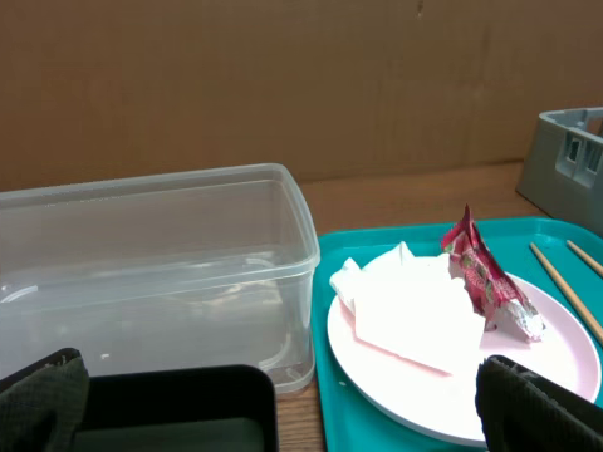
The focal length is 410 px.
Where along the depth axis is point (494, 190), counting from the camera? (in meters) 0.571 meters.
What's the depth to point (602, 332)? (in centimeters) 32.2 centimeters.
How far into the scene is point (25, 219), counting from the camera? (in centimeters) 37.6 centimeters.
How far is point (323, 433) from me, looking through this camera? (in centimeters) 26.2 centimeters.
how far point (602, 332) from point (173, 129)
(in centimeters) 52.3 centimeters.
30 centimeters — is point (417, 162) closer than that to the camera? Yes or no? No.
